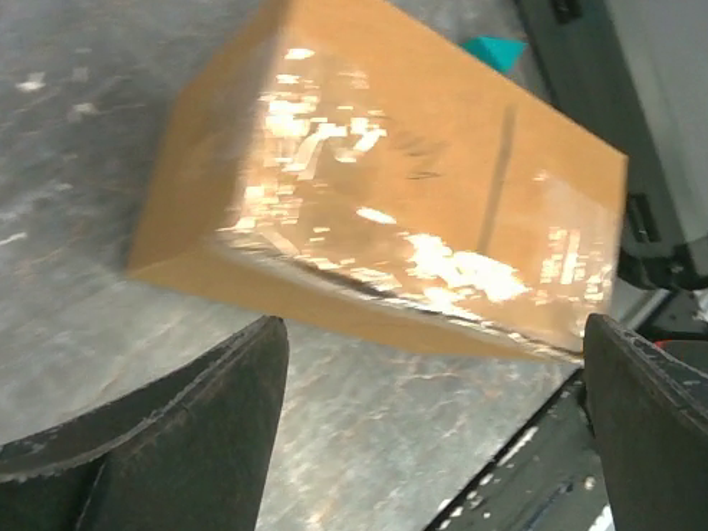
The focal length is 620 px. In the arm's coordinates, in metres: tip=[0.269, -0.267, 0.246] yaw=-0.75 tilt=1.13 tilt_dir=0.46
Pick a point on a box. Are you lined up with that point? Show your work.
Box: pixel (387, 203)
Spot straight below the gripper: (178, 331)
Gap right in the image ≈ 0.035 m
Gap up in the image ≈ 0.049 m
Image right, in the arm's axes = (cos(yaw), sin(yaw)) = (cos(-0.75), sin(-0.75)) = (0.732, -0.682)
Image up, in the arm's axes = (-sin(yaw), cos(yaw)) = (0.682, 0.732)
Move = gap right · image right + gap up · image up = 0.035 · (0.732, -0.682) + 0.049 · (0.682, 0.732) = (0.059, 0.012) m
Target = tip + move = (0.269, -0.267) + (0.059, 0.012) = (0.328, -0.255) m
Length of the move = √(0.059² + 0.012²) = 0.060 m
Lined up (within 0.02 m)? 0.060 ≥ 0.02, so no
